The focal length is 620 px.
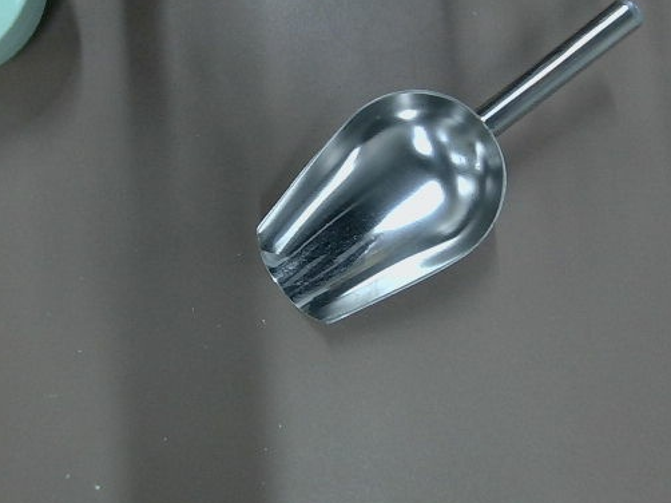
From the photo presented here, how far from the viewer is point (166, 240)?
0.37 meters

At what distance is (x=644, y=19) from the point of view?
370 millimetres

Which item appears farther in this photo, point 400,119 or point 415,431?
point 415,431

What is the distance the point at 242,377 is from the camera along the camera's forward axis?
369 mm

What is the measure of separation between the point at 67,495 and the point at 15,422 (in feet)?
0.18

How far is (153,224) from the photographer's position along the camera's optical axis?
1.223 ft

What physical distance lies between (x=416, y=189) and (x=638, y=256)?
5.34 inches

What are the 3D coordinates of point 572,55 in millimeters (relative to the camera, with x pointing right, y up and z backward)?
(122, 101, -321)

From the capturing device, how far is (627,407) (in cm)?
36.3

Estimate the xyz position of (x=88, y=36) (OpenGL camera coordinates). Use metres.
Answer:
(-0.154, 0.134, -0.377)

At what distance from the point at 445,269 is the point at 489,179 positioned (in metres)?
0.06

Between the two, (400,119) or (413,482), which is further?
(413,482)

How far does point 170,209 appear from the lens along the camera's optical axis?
373 millimetres

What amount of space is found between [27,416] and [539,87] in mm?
351

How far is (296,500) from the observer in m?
0.37

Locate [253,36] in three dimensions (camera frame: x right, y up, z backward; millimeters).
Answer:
(-50, 131, -375)

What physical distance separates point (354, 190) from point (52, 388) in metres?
0.22

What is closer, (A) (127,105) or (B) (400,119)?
(B) (400,119)

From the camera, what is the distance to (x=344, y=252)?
361 millimetres

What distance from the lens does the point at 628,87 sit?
369 mm

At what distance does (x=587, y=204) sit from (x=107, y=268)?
28.9 cm
